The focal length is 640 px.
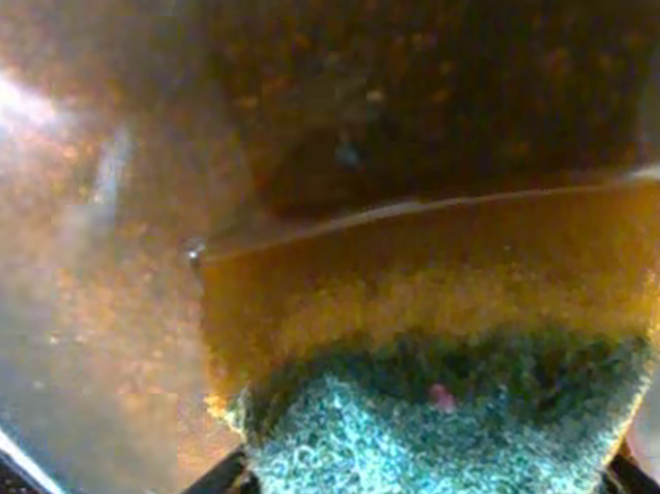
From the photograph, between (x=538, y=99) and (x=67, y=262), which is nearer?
(x=538, y=99)

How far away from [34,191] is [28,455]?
0.203 feet

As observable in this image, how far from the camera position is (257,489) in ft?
0.280

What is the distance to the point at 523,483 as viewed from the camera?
0.238 ft

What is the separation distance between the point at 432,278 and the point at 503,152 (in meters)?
0.017

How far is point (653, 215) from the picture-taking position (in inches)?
2.70

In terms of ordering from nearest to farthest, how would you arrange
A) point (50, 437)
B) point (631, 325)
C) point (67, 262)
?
point (631, 325) → point (67, 262) → point (50, 437)

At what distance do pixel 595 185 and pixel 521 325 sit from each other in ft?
0.061

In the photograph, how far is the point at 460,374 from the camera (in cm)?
6.9

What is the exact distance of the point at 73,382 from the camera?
10.8cm

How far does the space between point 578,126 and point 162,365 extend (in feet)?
0.232

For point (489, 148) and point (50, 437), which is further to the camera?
point (50, 437)

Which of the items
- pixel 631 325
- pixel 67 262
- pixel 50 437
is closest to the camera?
pixel 631 325

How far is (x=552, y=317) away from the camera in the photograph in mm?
67

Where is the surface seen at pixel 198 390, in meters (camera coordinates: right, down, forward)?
(-0.021, 0.023, 0.107)

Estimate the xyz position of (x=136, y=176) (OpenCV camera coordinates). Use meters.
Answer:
(-0.022, -0.008, 0.080)

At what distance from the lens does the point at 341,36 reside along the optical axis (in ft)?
0.217

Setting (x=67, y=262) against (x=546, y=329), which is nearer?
(x=546, y=329)

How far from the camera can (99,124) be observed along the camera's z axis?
7.6 cm

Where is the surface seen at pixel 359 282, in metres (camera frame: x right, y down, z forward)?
(0.004, 0.004, 0.073)

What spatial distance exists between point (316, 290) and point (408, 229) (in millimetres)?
13

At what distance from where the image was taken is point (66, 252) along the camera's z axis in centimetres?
8.9

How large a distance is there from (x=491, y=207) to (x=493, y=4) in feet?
0.072
